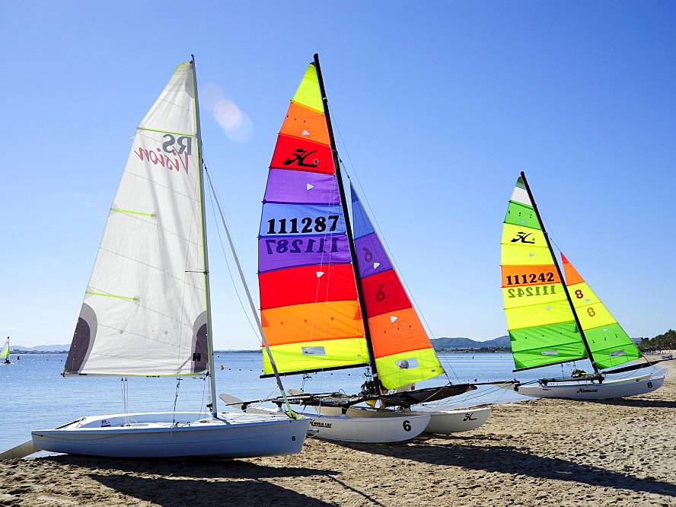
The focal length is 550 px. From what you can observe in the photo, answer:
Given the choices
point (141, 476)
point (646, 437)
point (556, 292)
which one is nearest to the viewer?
point (141, 476)

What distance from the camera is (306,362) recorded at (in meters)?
14.4

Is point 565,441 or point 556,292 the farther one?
point 556,292

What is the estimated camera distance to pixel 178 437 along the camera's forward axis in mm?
10440

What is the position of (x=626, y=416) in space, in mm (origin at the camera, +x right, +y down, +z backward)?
(8612, 4868, -16327)

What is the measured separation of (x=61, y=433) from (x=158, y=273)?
3.61m

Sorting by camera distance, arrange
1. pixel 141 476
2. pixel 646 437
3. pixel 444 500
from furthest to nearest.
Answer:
pixel 646 437
pixel 141 476
pixel 444 500

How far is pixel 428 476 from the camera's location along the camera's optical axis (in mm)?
9694

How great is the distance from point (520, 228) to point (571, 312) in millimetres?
3805

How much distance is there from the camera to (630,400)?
2074 centimetres

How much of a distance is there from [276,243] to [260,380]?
39.8 metres

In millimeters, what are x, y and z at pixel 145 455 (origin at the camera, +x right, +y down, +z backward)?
(-3721, 3898, -10667)

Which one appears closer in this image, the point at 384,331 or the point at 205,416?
the point at 205,416

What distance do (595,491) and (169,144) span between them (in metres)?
9.92

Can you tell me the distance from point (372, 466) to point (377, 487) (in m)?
1.80

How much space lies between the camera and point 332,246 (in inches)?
573

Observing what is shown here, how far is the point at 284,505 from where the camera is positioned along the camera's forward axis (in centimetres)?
808

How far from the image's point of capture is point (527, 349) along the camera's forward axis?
70.0 ft

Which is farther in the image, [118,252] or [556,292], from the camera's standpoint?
[556,292]

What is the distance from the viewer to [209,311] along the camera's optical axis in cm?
1124

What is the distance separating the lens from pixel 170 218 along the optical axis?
11.4 metres

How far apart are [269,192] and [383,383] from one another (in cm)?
581

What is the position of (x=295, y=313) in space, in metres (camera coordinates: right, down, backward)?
(-1.11, 1.58, -14.55)
